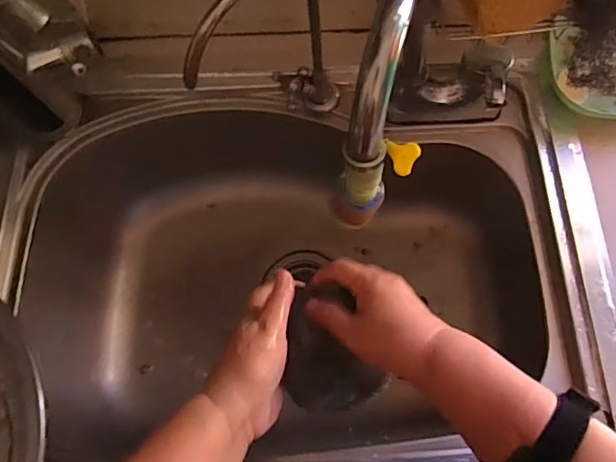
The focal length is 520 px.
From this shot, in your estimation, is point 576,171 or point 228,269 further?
point 228,269

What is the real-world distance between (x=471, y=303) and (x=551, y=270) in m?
0.181

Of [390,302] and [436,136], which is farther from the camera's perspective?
[436,136]

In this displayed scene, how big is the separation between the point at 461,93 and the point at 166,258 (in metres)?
0.458

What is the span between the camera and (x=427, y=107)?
546 mm

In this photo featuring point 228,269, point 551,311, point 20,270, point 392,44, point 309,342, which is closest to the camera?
point 392,44

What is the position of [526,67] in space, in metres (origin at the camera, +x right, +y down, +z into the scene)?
(0.252, -0.188, 0.553)

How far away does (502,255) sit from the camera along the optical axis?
2.159ft

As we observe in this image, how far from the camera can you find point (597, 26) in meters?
0.335

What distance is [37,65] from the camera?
0.496 metres

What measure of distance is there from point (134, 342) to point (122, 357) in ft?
0.077

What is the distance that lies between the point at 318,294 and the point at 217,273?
0.376 metres

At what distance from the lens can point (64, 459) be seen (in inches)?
23.33

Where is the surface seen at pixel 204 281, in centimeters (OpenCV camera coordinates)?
(-14.1, 6.8, 76.3)

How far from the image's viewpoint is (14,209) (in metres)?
0.569

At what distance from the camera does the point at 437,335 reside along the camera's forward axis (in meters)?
0.362

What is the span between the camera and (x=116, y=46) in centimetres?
59.3

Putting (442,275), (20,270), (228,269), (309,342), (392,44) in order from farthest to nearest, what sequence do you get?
1. (228,269)
2. (442,275)
3. (20,270)
4. (309,342)
5. (392,44)

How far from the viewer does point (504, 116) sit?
555mm

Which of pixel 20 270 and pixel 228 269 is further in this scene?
pixel 228 269

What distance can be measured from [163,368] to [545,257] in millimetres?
491

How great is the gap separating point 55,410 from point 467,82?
553mm

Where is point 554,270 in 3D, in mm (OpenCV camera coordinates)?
(249, 40, 498)
